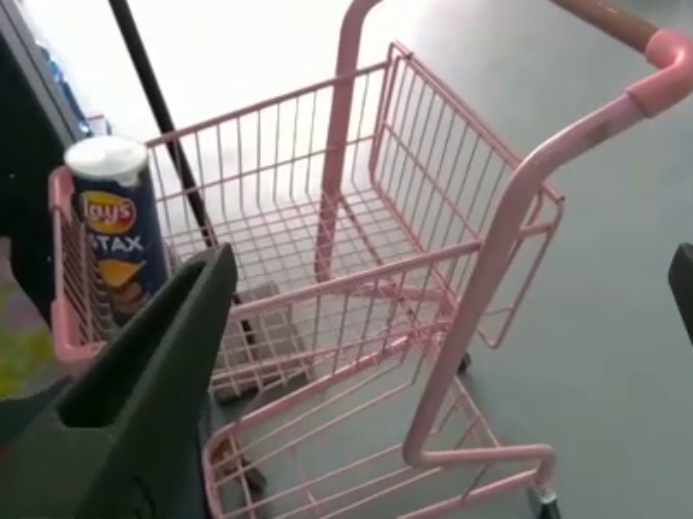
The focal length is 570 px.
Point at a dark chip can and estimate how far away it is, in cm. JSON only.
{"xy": [104, 159], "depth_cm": 50.5}
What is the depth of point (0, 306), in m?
0.62
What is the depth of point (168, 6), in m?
2.84
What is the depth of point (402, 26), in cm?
286.7
